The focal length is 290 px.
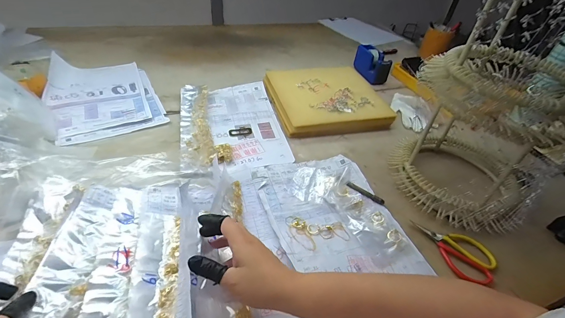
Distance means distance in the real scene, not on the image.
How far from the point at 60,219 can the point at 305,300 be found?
357 mm

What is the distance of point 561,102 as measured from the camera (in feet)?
1.177

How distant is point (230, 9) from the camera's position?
192.2 centimetres

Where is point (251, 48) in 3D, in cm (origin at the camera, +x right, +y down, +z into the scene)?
(-10.5, -37.1, 98.2)

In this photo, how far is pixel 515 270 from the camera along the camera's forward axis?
1.450 feet

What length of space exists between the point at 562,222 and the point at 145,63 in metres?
1.019

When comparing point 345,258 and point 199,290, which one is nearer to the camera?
point 199,290

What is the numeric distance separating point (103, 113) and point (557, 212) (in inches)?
36.61

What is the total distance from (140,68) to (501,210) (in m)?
0.891

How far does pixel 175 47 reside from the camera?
95.1 cm

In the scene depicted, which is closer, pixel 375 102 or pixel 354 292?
pixel 354 292

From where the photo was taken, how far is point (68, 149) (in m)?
0.523

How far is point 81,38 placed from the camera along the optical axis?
93.0 centimetres

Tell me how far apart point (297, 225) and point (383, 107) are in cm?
38.3

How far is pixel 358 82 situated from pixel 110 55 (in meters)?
0.718

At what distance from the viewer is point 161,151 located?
559 millimetres

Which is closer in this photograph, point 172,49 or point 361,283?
point 361,283

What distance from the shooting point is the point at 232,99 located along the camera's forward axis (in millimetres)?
728

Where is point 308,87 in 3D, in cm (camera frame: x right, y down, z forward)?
(6.5, -17.8, 73.0)

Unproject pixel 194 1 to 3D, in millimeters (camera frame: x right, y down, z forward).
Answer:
(-550, -986, 1830)

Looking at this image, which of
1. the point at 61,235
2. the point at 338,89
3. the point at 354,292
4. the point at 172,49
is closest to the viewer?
the point at 354,292

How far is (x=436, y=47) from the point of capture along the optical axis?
3.252 feet

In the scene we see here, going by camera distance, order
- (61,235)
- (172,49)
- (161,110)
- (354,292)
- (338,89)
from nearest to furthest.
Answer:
1. (354,292)
2. (61,235)
3. (161,110)
4. (338,89)
5. (172,49)
